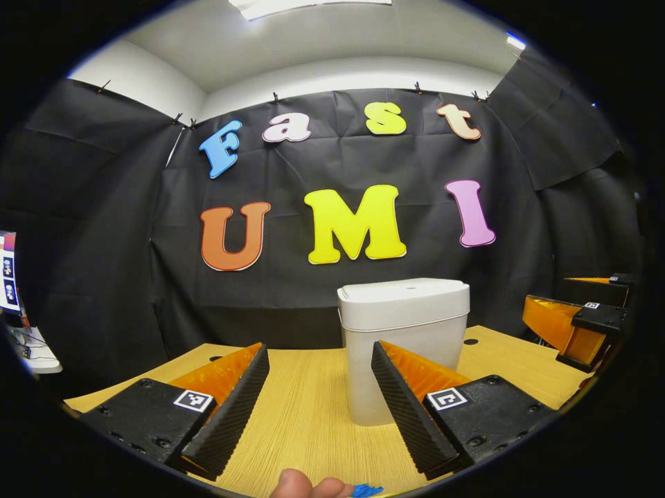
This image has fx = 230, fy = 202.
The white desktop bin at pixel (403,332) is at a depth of 9.6 inches.
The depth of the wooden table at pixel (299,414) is 12.0 inches.
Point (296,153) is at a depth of 31.2 inches.
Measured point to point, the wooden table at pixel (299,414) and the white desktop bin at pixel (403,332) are 11.4 inches apart.
